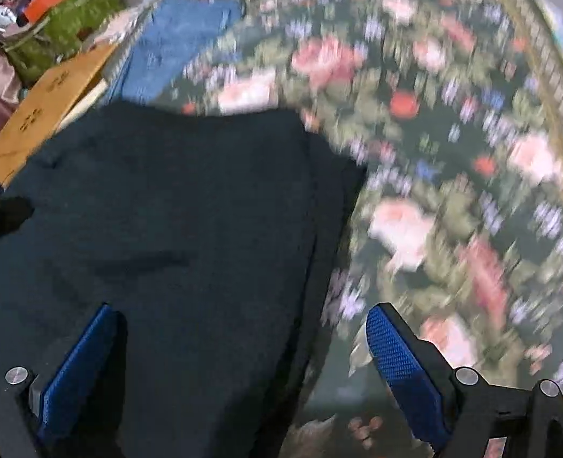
Report the depth value at the spot at pixel <461, 350>.
Options: 0.089 m | 0.137 m
0.137 m
Report the depth value at the spot at pixel <296, 272>.
Options: 0.034 m | 0.067 m | 0.257 m | 0.131 m
0.131 m
Report the depth value at the spot at pixel <137, 363>.
Options: 0.186 m | 0.106 m
0.106 m
Report the depth value at the spot at pixel <411, 136>.
Options: 0.255 m | 0.176 m
0.255 m
Report the depth value at the spot at pixel <376, 106>.
Options: 0.477 m | 0.264 m
0.264 m
Report the depth value at the spot at pixel <182, 45>.
Options: 0.290 m | 0.464 m
0.464 m
